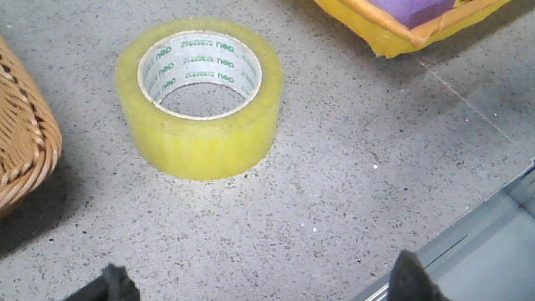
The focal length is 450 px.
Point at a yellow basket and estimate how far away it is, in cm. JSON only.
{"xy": [388, 36], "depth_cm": 32.8}
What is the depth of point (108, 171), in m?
0.317
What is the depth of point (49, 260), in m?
0.280
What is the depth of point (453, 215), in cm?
31.8
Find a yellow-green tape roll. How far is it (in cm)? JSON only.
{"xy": [202, 50], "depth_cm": 33.9}
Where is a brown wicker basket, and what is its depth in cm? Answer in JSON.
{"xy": [19, 137], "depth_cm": 27.3}
